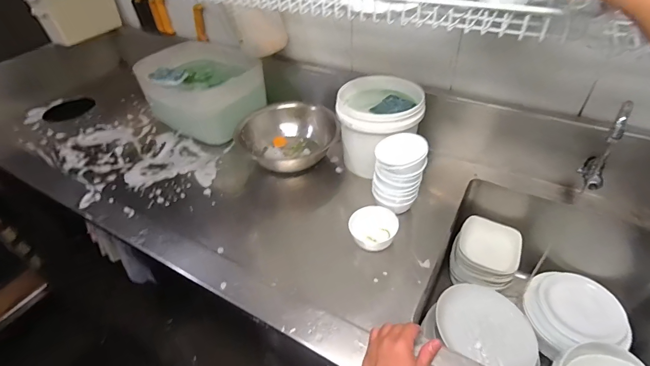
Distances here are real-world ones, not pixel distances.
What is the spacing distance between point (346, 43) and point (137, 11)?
2.976ft

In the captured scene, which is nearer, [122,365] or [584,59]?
[584,59]

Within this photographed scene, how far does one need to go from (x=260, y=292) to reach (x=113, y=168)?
645mm

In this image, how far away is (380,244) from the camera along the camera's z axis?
79.8 centimetres

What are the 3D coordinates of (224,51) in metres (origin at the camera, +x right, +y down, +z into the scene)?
(-0.371, -0.487, 1.300)

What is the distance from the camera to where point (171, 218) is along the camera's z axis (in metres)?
0.895

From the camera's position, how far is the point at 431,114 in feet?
3.300

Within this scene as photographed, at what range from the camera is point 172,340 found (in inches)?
59.46

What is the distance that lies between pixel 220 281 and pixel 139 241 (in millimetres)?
238

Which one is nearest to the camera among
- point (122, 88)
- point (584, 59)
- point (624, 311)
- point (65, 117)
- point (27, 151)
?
point (584, 59)

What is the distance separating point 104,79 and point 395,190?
137.6 cm

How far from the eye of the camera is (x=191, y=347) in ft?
4.861

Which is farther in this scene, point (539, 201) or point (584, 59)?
point (539, 201)

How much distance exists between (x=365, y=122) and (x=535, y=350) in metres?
0.647

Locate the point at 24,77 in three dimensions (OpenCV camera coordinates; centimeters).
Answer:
(-118.4, -41.6, 138.6)

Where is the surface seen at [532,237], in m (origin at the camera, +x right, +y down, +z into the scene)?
(0.595, 0.155, 1.008)

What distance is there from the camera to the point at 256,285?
2.368 feet

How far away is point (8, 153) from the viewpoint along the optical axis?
109.3 cm

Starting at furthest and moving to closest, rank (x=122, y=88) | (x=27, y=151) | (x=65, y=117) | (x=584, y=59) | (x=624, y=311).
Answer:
1. (x=122, y=88)
2. (x=65, y=117)
3. (x=27, y=151)
4. (x=624, y=311)
5. (x=584, y=59)

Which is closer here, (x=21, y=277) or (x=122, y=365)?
(x=21, y=277)

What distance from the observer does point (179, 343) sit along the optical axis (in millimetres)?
1499

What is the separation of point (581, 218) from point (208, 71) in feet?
4.074

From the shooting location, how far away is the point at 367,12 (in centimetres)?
59.6
